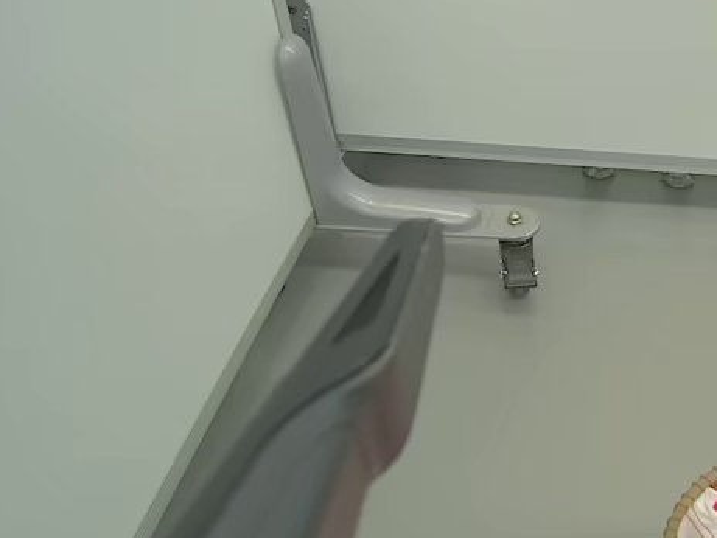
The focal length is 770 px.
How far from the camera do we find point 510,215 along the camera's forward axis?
0.700 meters

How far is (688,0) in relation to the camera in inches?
24.22

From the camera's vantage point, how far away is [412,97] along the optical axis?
77.1 centimetres

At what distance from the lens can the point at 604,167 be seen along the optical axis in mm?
765

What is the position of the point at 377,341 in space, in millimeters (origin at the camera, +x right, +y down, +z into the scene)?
(3, 8, 89)

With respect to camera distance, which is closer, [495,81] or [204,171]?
[204,171]

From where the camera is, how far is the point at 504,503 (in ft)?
1.911

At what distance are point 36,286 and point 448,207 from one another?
0.376 m

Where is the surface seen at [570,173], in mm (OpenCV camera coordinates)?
(244, -112, 859)

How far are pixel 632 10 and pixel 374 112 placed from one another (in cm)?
28.6

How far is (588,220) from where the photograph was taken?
2.602ft

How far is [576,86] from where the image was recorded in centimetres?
70.8

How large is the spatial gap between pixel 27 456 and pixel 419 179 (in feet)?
1.773

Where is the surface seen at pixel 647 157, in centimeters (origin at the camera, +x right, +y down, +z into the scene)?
(29.4, -11.4, 73.7)

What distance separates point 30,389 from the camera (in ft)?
1.396

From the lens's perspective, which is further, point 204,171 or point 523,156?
point 523,156

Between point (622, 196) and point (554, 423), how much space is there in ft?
1.022

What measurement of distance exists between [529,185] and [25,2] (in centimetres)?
57.8

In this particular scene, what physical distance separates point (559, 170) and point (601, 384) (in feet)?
1.035

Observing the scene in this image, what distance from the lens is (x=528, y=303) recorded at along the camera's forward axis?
0.721 metres
